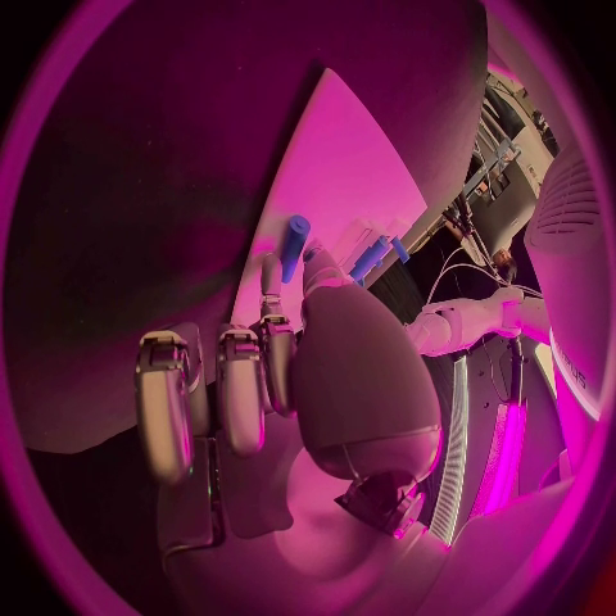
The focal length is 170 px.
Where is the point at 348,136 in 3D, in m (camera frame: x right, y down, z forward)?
(0.026, -0.079, 0.080)

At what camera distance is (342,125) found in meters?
0.072

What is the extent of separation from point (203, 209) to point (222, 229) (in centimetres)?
1.7

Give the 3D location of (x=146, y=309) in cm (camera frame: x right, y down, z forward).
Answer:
(-10.4, 0.1, 8.8)

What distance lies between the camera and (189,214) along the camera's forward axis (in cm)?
6.8

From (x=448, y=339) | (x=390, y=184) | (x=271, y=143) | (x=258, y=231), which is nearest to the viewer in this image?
(x=271, y=143)

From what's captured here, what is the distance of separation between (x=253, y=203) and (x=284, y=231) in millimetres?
31

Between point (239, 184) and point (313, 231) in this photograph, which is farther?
point (313, 231)

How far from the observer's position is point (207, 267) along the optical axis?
10.1 centimetres

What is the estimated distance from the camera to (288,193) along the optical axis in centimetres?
9.1

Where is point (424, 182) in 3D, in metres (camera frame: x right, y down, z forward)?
(0.177, -0.146, 0.192)

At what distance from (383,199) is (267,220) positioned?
0.430ft

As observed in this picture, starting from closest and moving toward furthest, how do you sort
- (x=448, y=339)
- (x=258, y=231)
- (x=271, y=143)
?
(x=271, y=143), (x=258, y=231), (x=448, y=339)

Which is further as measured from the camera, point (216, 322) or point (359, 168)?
point (216, 322)

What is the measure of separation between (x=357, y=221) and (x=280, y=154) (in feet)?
0.357

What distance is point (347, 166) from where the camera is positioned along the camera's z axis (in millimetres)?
98

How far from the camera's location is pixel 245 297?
148 millimetres

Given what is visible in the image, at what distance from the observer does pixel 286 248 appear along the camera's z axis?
0.394 feet

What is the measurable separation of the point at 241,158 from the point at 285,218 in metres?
0.045

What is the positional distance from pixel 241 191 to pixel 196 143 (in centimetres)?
3.2

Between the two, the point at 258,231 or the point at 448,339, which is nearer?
the point at 258,231

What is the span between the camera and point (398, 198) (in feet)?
0.579

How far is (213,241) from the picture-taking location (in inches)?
3.57
